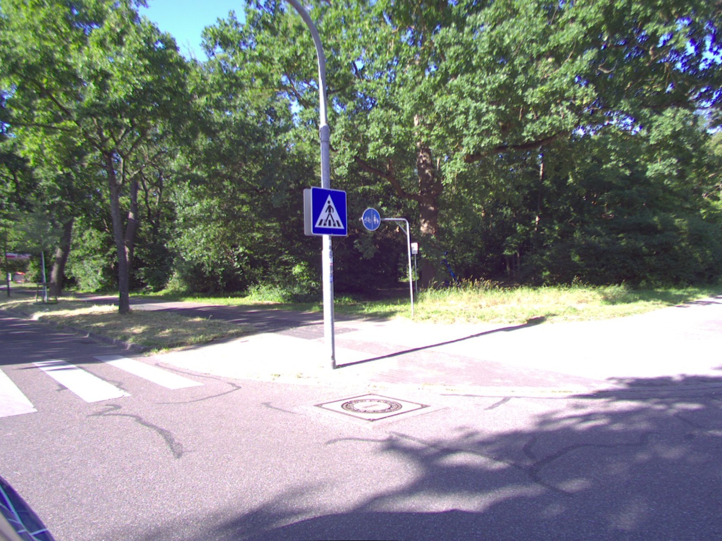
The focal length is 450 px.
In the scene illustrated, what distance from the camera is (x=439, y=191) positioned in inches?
853

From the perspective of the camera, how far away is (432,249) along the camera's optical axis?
20.2 meters

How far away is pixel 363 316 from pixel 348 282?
22.1 feet

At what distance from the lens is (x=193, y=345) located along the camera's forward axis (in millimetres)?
10141

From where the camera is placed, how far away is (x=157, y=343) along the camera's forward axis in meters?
10.1

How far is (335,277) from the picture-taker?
72.4 feet

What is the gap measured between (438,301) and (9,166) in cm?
2436

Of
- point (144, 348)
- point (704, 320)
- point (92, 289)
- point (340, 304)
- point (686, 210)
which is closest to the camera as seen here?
point (144, 348)

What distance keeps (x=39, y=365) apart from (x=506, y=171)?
1717 cm

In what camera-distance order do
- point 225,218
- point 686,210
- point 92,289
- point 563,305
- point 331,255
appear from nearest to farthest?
point 563,305, point 225,218, point 331,255, point 686,210, point 92,289

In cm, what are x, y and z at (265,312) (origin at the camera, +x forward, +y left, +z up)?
(1693, 359, -153)

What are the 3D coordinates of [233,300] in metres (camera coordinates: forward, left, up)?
(24.03, 6.77, -1.54)

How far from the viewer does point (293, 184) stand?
17.8m

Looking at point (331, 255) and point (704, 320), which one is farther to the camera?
point (331, 255)

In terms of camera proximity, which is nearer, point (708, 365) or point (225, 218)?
point (708, 365)

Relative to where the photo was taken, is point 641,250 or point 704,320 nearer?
point 704,320

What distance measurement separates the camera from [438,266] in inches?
805

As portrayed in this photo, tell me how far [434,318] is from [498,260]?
28987 mm

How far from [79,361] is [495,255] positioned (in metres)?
35.6

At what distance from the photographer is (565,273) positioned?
25319mm

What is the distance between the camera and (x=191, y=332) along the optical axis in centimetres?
1131

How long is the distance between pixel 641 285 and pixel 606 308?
13405 millimetres

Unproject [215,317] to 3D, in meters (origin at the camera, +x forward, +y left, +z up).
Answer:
(15.77, 5.08, -1.59)
